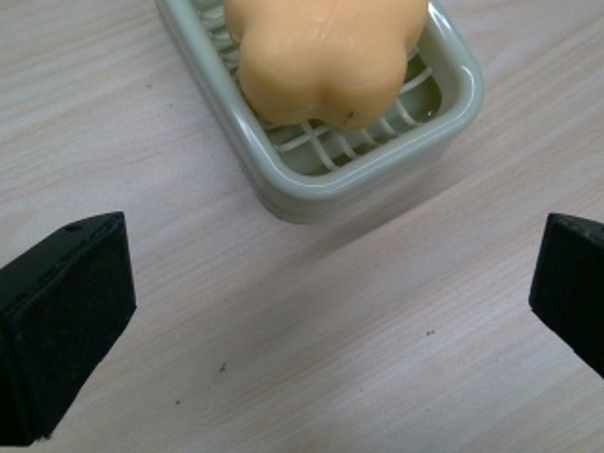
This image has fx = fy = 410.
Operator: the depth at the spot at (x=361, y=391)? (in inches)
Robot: 5.8
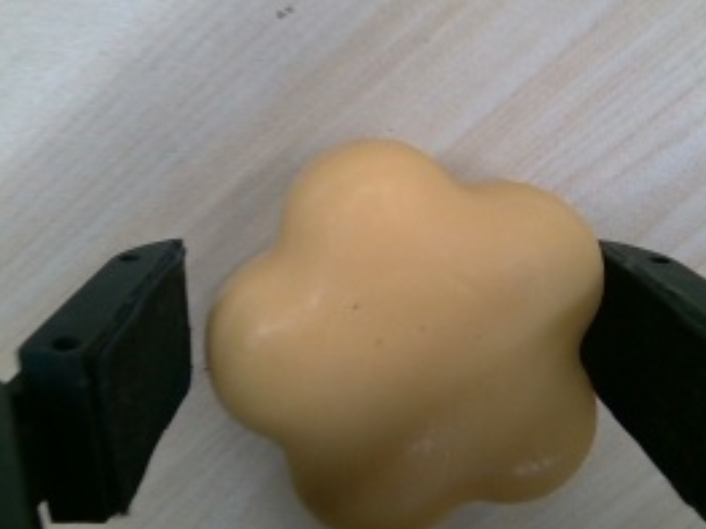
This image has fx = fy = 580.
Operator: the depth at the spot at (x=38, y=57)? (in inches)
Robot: 4.4
